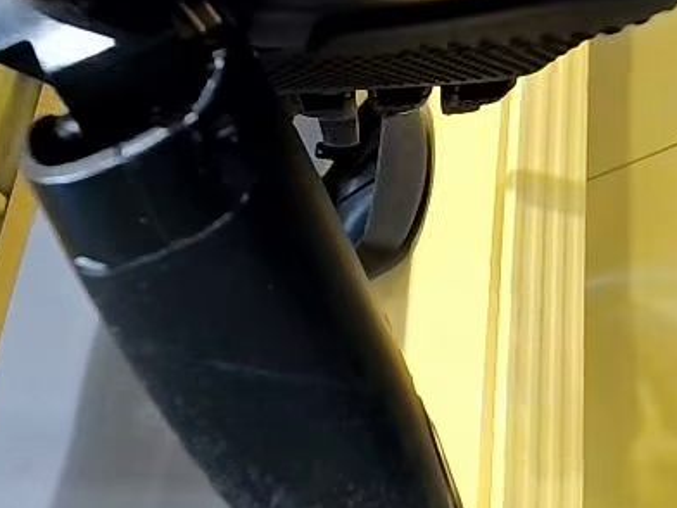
Seen from the camera, the spot at pixel <510, 218> lies at a depth of 281 millimetres.
Seen from the camera, the spot at pixel <220, 467> lies at a depth of 74 millimetres.
Seen from the camera, the spot at pixel <228, 425> lies at a depth of 70 millimetres.
Seen from the camera, the spot at pixel <163, 318> lies at a depth of 63 millimetres.
